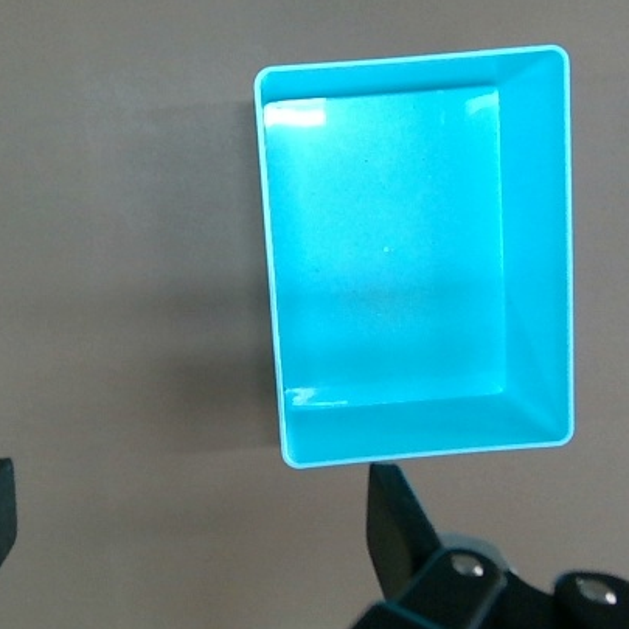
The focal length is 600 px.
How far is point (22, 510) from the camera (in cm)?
59.4
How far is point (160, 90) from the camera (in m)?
0.555
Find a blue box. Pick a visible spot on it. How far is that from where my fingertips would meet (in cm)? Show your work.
Where the fingertips would meet: pixel (197, 479), depth ≈ 16.4 cm
Blue box: pixel (417, 173), depth ≈ 56.2 cm
Forward = object depth - fingertip depth = 56.2 - 16.4 = 39.8 cm
Right of the fingertips ≈ 17.9 cm
Down from the fingertips ≈ -14.1 cm
Straight-line distance = √(forward² + right² + down²) = √(39.8² + 17.9² + (-14.1)²) = 45.9 cm
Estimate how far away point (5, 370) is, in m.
0.580
